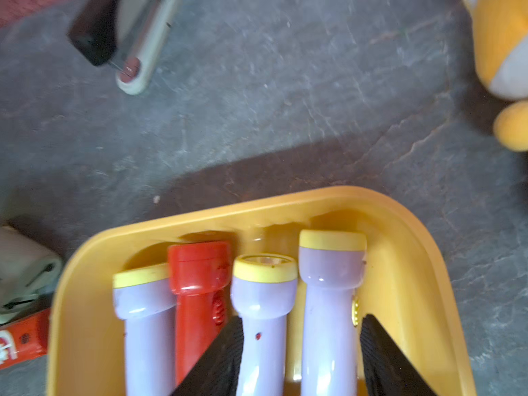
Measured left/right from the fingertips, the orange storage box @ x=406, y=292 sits 3in right.
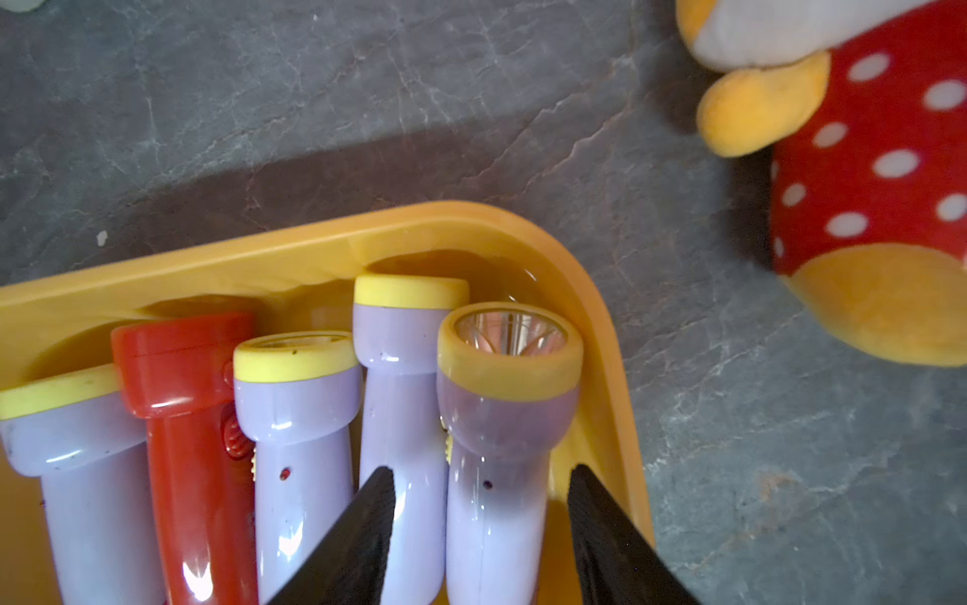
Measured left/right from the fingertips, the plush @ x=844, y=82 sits 5in right.
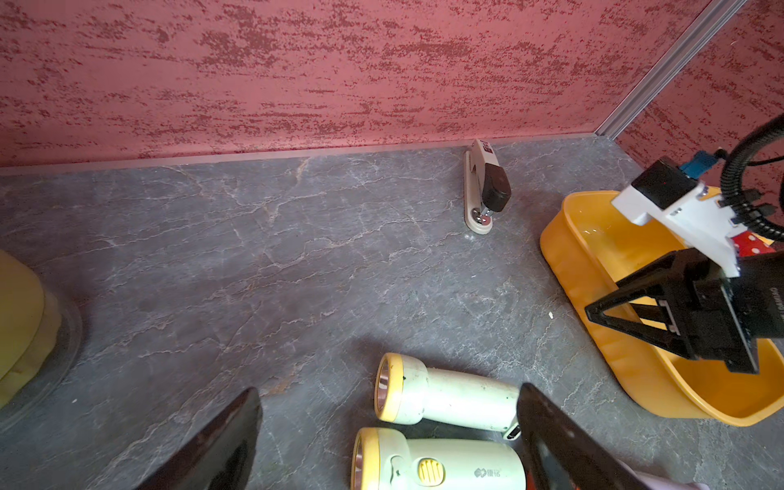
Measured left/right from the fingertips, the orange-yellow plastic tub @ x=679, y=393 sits 10in right.
